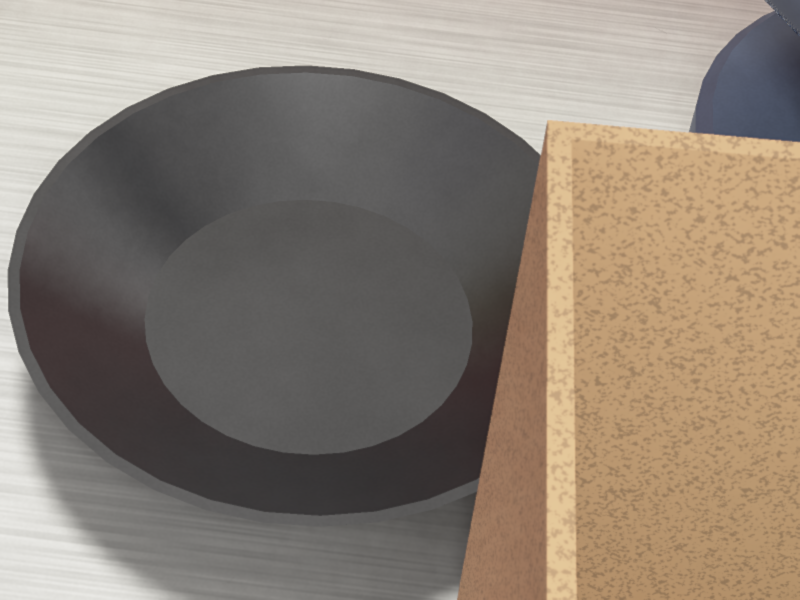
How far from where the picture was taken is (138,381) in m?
0.48

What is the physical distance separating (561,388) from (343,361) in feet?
0.70

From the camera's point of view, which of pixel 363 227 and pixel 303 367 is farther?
pixel 363 227

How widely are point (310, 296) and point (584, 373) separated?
0.15 meters

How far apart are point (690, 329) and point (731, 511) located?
6.2cm

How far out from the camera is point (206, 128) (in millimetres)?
530

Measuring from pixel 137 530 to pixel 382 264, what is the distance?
105 mm

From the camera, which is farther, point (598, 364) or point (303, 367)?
point (303, 367)

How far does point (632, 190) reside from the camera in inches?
12.96

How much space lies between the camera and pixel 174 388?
0.49m

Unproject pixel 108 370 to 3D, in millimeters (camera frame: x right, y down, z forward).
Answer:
(-74, 18, 481)

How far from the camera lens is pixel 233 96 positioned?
0.53 meters

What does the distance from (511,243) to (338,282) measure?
4.8cm

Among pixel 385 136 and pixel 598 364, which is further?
pixel 385 136

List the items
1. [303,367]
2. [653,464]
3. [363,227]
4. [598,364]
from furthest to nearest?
[363,227] > [303,367] > [653,464] > [598,364]

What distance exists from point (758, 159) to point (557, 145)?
0.03 meters

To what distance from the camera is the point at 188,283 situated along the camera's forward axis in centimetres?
51.0

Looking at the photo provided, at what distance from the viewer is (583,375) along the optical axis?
14.54 inches

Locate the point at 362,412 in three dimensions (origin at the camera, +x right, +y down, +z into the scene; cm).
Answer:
(-1.0, 2.9, 48.7)

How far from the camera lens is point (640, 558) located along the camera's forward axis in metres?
0.42

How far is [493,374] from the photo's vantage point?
49.2 cm

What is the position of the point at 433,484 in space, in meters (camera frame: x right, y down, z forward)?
(0.008, 0.044, 0.455)

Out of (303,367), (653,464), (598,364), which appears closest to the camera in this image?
(598,364)
